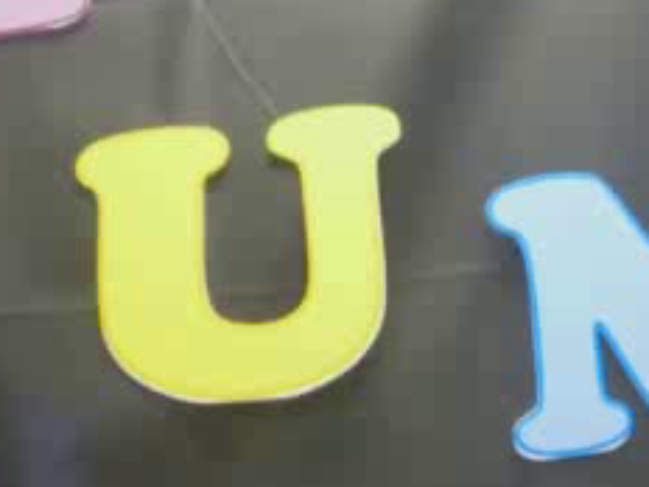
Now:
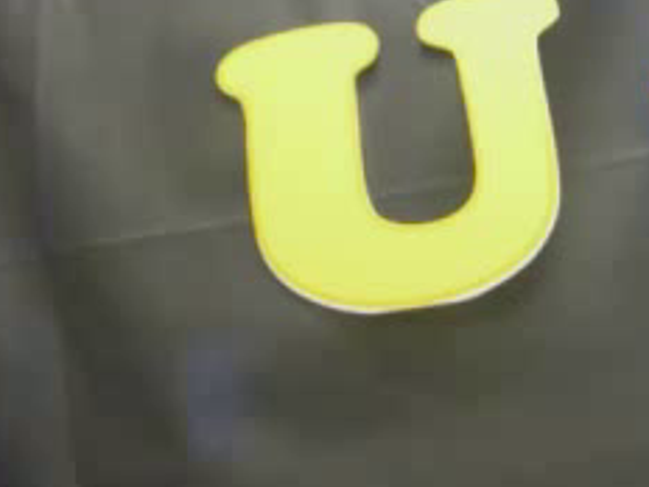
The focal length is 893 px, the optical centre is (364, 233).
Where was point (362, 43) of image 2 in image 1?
[214, 148]
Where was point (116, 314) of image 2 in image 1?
out of view
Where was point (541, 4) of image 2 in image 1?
[384, 124]
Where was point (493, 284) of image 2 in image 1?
[318, 384]
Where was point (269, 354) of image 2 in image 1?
[107, 429]
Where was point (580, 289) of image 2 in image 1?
[399, 392]
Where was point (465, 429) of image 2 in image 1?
out of view
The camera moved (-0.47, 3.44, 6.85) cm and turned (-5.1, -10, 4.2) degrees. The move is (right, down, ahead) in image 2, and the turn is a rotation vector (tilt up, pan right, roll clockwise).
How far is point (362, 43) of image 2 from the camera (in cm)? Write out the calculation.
Same point in image 1: (214, 148)
Lens distortion: too large to triangulate
Depth by eye ~ 94.0 cm
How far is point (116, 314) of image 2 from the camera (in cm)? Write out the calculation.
Same point in image 1: out of view, so can't triangulate
Depth by eye ~ 93.5 cm
